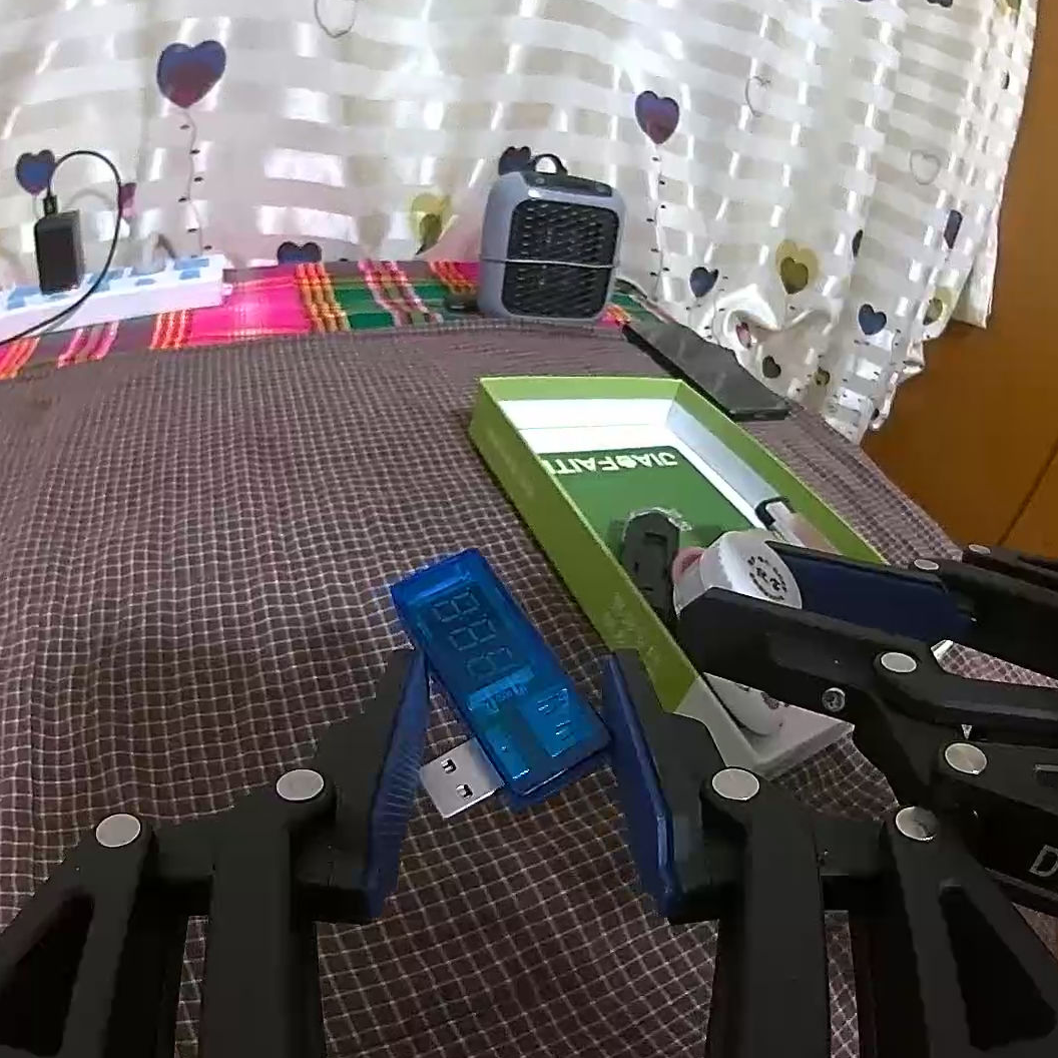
Question: What's the camera's distance to the checked brown cloth, in cm?
Answer: It's 21.5 centimeters away.

Question: What's the camera's distance to the blue usb meter, in cm?
Answer: It's 11.3 centimeters away.

Question: What's the blue usb meter's width, in cm?
Answer: Just about 2.1 centimeters.

